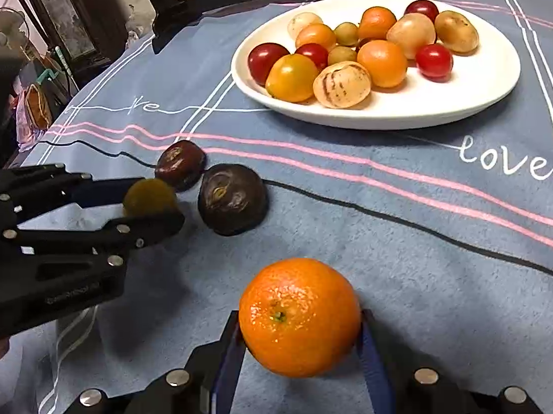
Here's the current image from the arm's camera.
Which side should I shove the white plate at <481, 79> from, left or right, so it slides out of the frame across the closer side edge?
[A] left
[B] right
A
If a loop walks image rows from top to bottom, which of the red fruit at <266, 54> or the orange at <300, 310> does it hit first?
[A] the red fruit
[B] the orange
A
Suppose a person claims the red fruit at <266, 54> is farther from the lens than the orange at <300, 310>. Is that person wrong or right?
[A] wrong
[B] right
B
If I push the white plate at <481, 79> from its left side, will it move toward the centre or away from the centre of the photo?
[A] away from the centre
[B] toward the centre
A
